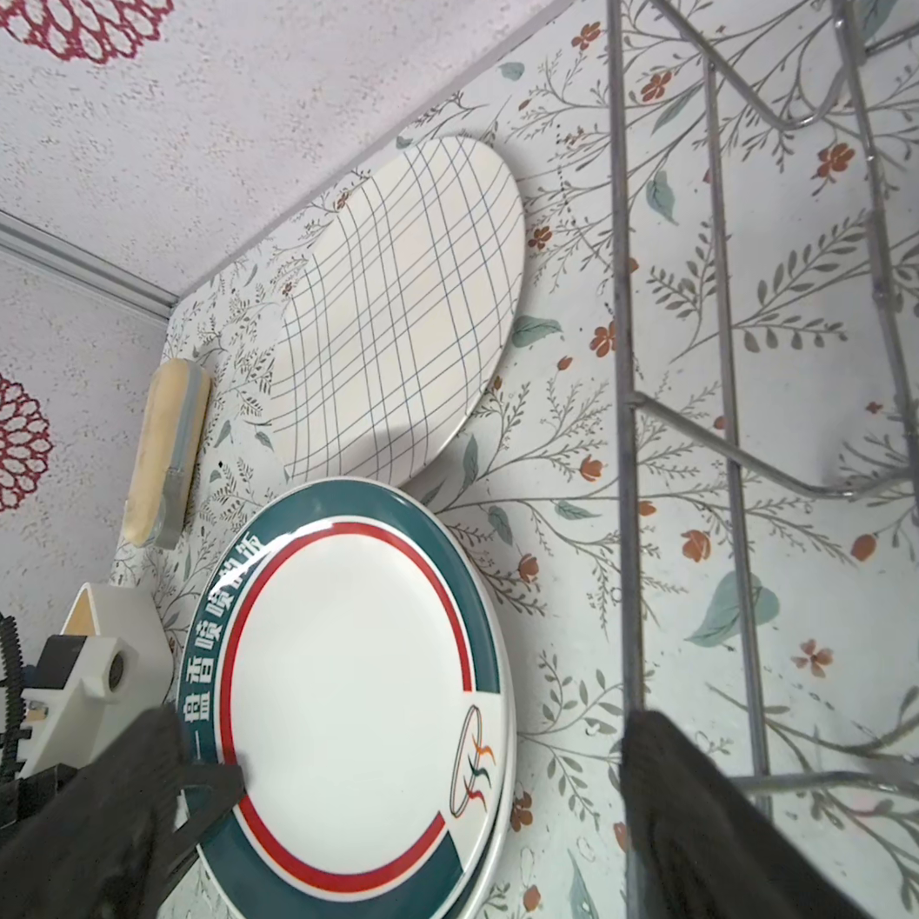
<question>Fingertips to the plate at (401, 304), what's the distance?
A) 75 millimeters
B) 345 millimeters
C) 161 millimeters</question>
<answer>B) 345 millimeters</answer>
